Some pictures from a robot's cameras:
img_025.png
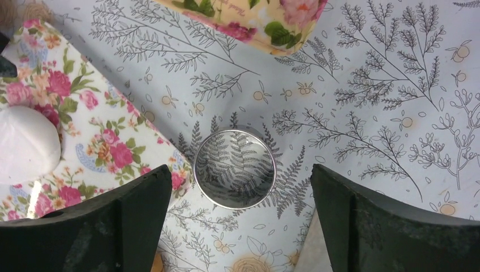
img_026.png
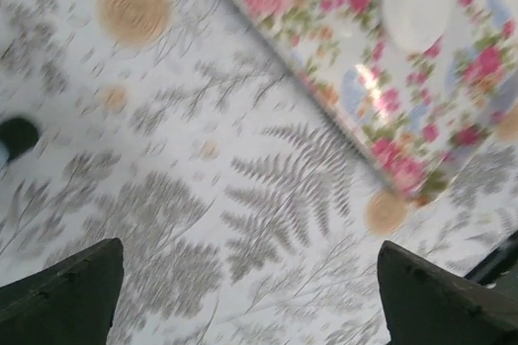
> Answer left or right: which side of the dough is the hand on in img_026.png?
left
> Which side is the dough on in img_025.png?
left
